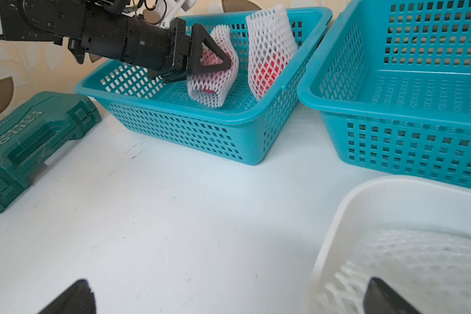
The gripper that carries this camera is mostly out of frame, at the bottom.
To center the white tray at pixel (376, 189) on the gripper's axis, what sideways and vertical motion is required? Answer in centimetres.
Shift 12.8 centimetres right and 4.8 centimetres down.

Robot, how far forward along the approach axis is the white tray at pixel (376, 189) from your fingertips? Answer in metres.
0.128 metres from the fingertips.

